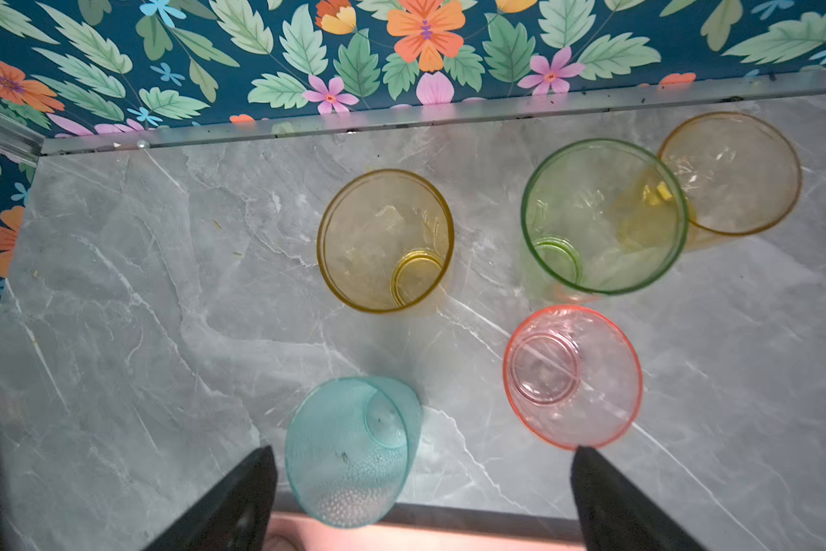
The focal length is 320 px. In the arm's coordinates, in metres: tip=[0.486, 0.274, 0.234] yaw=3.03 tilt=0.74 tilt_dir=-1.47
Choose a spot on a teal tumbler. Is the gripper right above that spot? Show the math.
Teal tumbler: pixel (337, 492)
Going straight down, the gripper lands at: (461, 400)
Offset right in the image ≈ -0.076 m
Offset up in the image ≈ -0.047 m
Image right, in the arm's axes = (cos(yaw), sin(yaw)) = (cos(3.03), sin(3.03)) = (-0.994, 0.111)
Image up, in the arm's axes = (-sin(yaw), cos(yaw)) = (-0.111, -0.994)
Move = offset right · image right + offset up · image up = -0.076 · (-0.994, 0.111) + (-0.047) · (-0.111, -0.994) = (0.081, 0.038) m
Goal = tip + move = (0.486, 0.274) + (0.081, 0.038) = (0.567, 0.312) m
Distance to move = √(0.081² + 0.038²) = 0.089 m
Lined up (within 0.02 m)? 0.089 ≥ 0.02, so no
